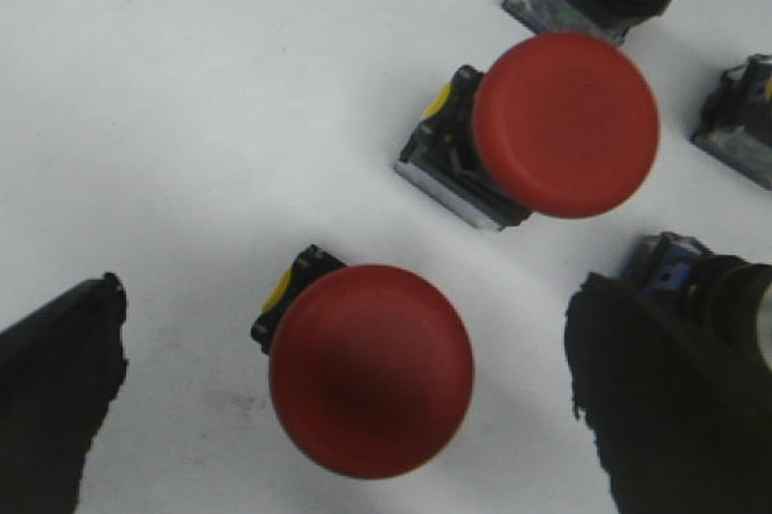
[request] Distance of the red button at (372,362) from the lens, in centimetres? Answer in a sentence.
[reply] The camera is 12cm from the red button at (372,362).
